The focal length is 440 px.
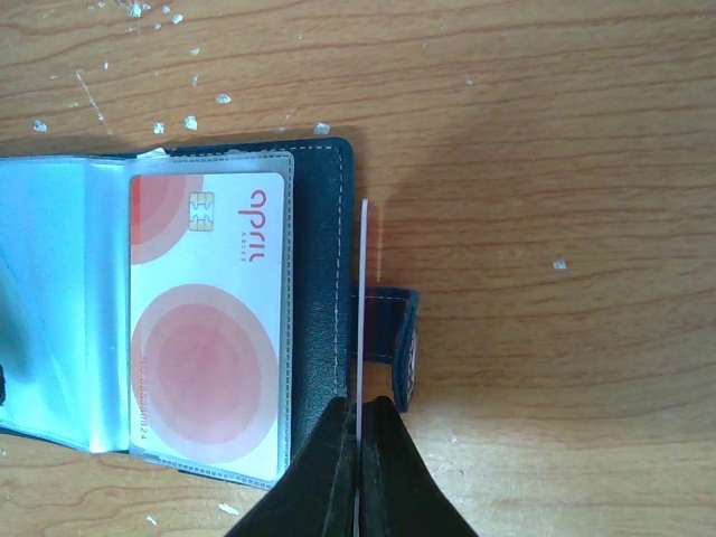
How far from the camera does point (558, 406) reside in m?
0.114

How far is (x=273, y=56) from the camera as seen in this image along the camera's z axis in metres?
0.131

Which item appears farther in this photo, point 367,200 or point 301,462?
point 367,200

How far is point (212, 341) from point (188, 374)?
14 mm

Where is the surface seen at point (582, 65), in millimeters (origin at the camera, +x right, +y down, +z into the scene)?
(56, -50, 108)

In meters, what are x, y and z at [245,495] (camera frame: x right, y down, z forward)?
(-0.037, 0.075, 0.142)

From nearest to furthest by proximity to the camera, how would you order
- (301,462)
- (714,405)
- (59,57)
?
1. (301,462)
2. (714,405)
3. (59,57)

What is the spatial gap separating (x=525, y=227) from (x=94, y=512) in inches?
7.06

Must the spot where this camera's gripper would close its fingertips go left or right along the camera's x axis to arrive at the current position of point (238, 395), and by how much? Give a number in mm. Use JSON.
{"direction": "left", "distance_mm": 35}

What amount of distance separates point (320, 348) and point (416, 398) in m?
0.031

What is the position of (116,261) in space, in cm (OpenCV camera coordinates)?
(-7.6, -0.2, 13.8)

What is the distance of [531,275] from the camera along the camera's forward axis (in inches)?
4.50

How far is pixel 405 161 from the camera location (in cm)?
12.1

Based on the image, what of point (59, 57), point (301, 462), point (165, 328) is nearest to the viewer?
point (301, 462)

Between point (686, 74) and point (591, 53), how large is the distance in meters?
0.022

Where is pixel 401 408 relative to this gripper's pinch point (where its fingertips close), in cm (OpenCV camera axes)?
(1.1, 0.7, 2.6)

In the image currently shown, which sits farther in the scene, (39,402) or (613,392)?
(39,402)

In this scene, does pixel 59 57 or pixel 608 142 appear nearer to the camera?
pixel 608 142

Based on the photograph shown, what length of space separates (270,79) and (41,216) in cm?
8.7

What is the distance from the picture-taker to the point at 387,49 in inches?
4.77

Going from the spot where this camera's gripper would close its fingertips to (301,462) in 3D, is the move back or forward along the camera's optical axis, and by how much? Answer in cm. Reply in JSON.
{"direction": "back", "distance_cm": 3.2}

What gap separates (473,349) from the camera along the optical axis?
11.9cm

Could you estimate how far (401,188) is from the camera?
0.401 feet

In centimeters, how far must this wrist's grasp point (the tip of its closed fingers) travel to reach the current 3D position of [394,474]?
3.6

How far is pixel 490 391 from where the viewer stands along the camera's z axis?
0.389 ft

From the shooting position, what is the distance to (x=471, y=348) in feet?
0.392

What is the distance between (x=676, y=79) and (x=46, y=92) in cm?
19.5
